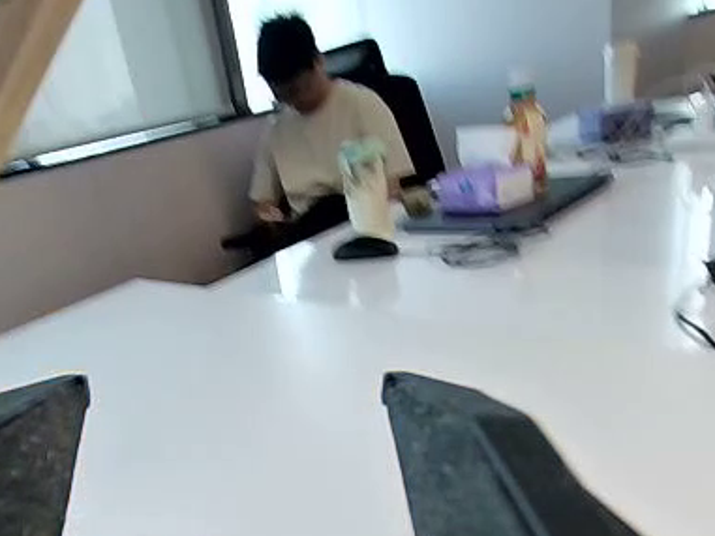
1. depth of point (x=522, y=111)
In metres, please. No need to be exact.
1.04 m
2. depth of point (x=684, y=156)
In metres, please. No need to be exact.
1.22 m
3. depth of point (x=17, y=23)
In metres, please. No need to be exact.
0.28 m
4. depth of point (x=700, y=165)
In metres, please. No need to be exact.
1.14 m
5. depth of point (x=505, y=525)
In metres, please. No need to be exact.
0.06 m
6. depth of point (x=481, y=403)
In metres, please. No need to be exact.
0.08 m
